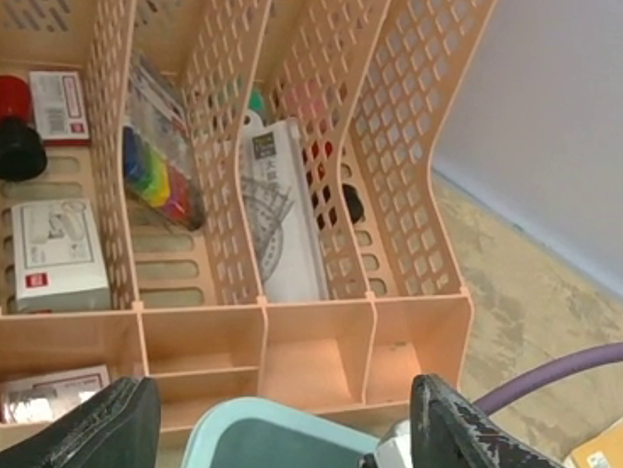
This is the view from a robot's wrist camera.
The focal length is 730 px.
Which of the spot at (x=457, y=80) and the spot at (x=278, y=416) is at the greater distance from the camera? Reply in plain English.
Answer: That would be the spot at (x=457, y=80).
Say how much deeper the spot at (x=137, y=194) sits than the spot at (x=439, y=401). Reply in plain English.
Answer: I'd say 0.391 m.
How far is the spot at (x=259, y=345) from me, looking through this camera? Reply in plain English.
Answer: Depth: 0.471 m.
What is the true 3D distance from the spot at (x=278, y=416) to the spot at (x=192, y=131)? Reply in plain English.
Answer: About 0.307 m.
